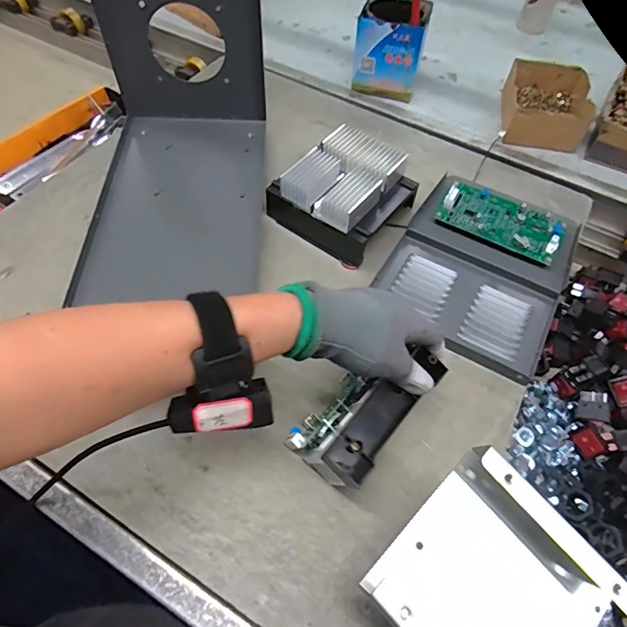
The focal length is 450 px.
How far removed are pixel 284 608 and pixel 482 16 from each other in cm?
98.9

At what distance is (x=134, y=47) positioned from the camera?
1.721ft

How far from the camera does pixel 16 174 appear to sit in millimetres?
628

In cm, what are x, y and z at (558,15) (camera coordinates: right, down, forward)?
(46.4, -56.4, 83.4)

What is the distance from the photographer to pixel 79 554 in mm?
474

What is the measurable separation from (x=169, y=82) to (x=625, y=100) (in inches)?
25.20

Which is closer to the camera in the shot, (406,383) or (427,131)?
(406,383)

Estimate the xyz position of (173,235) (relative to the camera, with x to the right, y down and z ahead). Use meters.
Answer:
(-0.162, -0.090, 0.517)

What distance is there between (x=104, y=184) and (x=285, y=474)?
0.390m

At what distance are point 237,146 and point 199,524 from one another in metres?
0.437

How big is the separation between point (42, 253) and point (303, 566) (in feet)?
1.348

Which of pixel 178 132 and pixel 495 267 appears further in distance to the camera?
pixel 178 132

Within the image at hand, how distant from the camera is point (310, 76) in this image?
0.680 metres

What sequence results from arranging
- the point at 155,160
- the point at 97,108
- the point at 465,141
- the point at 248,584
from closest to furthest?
1. the point at 248,584
2. the point at 155,160
3. the point at 465,141
4. the point at 97,108

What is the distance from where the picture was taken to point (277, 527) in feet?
1.165

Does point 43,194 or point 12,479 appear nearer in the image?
point 12,479

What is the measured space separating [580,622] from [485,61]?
0.784 meters

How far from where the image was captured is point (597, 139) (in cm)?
58.4

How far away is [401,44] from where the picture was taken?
60.4 centimetres

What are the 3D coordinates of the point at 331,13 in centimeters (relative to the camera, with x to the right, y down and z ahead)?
(3.3, -53.9, 79.8)

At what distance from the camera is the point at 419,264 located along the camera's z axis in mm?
506

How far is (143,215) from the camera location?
51.5cm

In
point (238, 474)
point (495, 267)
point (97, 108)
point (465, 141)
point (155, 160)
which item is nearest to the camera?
point (238, 474)
